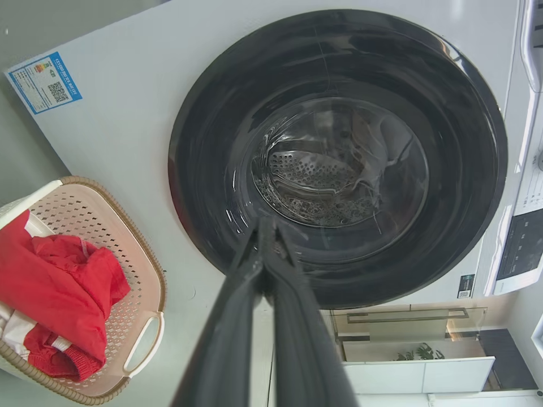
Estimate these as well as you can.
- Camera-to-surface at (152, 98) range?
[A] 13.6 centimetres
[B] 39.0 centimetres
[C] 23.0 centimetres
- [B] 39.0 centimetres
- How far into the scene is the surface at (495, 171), counting from the camera?
[A] 20.8 centimetres
[B] 109.3 centimetres
[C] 62.8 centimetres
[D] 36.1 centimetres
- [D] 36.1 centimetres
- What's the range from the camera to the surface at (78, 238)?
[A] 42.2 centimetres
[B] 19.7 centimetres
- [A] 42.2 centimetres
- Where along the depth axis is the surface at (330, 157), counting from the camera?
[A] 97.7 centimetres
[B] 20.9 centimetres
[C] 211.2 centimetres
[D] 45.2 centimetres
- [D] 45.2 centimetres
- What's the depth of the surface at (490, 128) in this frame?
[A] 22.3 centimetres
[B] 34.6 centimetres
- [B] 34.6 centimetres
